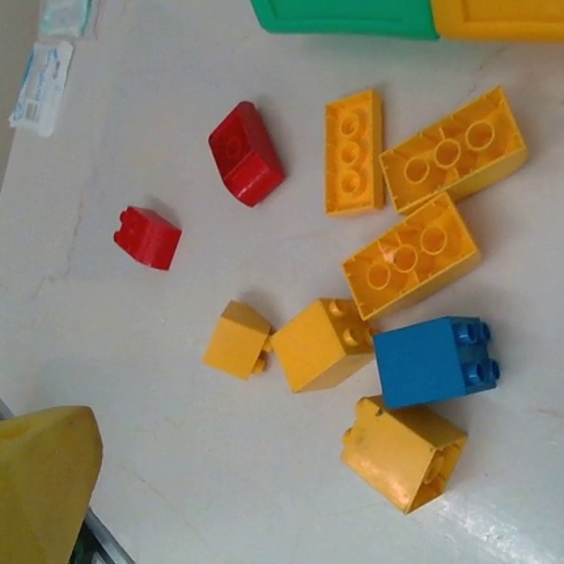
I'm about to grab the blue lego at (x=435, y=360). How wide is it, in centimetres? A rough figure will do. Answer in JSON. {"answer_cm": 3}
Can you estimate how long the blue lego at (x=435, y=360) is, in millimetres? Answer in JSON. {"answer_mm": 48}
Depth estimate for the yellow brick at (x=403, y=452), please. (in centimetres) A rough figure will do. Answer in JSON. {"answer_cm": 21}
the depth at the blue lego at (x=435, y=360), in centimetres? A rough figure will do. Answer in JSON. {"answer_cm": 21}
